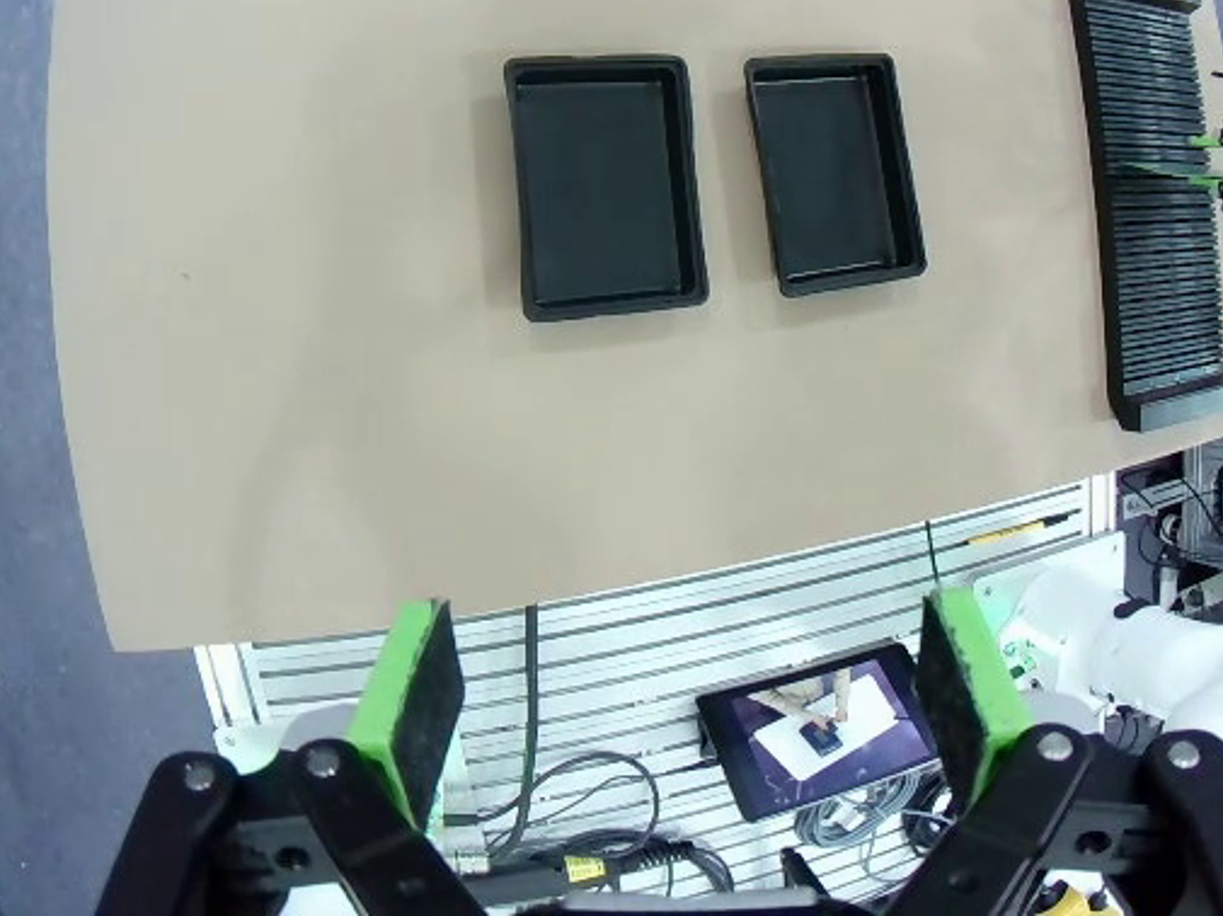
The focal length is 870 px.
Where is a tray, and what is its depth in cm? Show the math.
Position in the image: (604, 122)
Opposite edges: (597, 60), (616, 314)
Size in the image = sqrt((616 - 597)^2 + (314 - 60)^2) = 255 px
Real size: about 19.0 cm
Depth = focal length * real size / size in the image = 870 * 19.0 / 255 = 64.8 cm
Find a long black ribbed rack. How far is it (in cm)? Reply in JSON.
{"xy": [1168, 376], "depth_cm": 82.8}
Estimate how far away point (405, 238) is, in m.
0.603
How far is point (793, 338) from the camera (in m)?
0.706
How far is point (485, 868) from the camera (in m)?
0.718
